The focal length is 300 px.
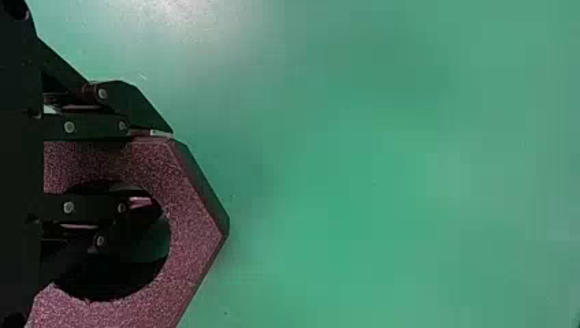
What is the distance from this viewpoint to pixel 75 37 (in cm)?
18.9

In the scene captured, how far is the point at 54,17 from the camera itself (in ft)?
0.614

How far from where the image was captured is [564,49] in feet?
0.908

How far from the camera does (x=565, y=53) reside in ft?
0.910
